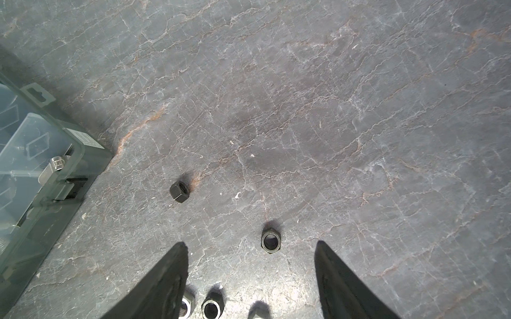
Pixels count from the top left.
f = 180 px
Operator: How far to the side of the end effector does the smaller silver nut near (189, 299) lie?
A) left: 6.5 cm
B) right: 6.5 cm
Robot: A
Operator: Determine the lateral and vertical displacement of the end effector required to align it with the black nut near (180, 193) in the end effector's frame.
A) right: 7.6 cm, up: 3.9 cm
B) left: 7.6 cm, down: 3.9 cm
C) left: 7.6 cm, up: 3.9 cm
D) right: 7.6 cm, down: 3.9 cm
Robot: B
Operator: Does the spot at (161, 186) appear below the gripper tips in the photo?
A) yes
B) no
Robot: B
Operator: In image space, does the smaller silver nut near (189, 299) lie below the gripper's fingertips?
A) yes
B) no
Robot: A
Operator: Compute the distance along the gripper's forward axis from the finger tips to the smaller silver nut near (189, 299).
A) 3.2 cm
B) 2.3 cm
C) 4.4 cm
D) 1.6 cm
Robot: C
